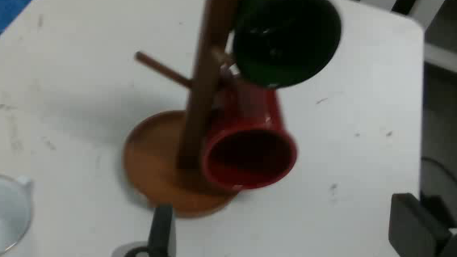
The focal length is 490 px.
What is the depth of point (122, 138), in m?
0.588
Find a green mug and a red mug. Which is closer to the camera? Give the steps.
Green mug: pixel (287, 27), depth ~ 40.2 cm
Red mug: pixel (249, 152), depth ~ 55.2 cm
Comparison: 40.2 < 55.2
Closer to the camera: green mug
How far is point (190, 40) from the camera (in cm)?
71.5
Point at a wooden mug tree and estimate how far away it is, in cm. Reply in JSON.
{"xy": [161, 152], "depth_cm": 56.8}
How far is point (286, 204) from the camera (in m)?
0.576
